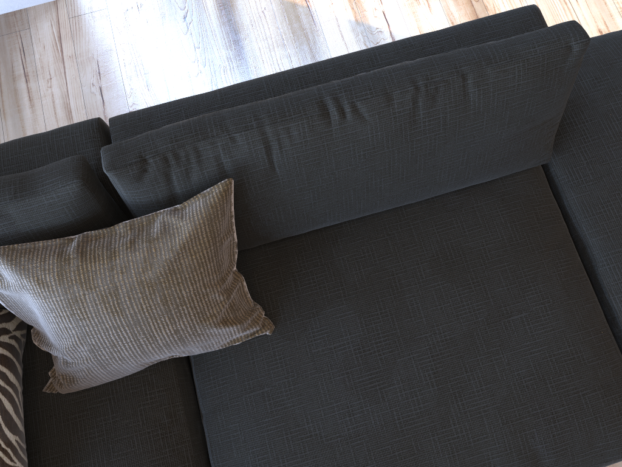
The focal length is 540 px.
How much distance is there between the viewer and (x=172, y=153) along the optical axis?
99cm

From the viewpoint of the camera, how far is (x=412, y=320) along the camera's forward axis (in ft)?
3.92

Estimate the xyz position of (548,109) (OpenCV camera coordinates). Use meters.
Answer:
(0.49, -0.27, 1.11)

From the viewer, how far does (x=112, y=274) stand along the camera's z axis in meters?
0.99

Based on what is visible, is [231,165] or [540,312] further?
[540,312]

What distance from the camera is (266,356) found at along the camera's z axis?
1.19 meters

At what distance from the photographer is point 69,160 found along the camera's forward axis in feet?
3.26

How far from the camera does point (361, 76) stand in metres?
1.03

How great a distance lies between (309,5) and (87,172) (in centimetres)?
120

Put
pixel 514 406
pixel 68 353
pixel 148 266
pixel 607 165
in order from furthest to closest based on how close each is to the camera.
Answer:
pixel 607 165
pixel 514 406
pixel 68 353
pixel 148 266

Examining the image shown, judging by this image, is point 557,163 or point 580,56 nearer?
point 580,56

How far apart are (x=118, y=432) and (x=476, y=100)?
1.01m

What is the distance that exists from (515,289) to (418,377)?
0.30m

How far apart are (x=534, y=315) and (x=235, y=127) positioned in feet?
2.50

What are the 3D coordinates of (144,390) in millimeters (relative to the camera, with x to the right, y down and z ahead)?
(-368, 327, 1188)

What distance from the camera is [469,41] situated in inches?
45.1

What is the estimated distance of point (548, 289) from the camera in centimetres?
121

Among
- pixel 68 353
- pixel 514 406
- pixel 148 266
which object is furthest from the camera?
pixel 514 406

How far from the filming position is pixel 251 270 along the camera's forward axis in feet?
4.11

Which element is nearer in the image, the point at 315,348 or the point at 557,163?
the point at 315,348

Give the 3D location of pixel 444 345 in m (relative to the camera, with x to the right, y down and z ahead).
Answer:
(0.29, 0.23, 1.18)

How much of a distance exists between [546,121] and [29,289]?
1.09 meters

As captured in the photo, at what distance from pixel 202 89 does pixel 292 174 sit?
891 mm
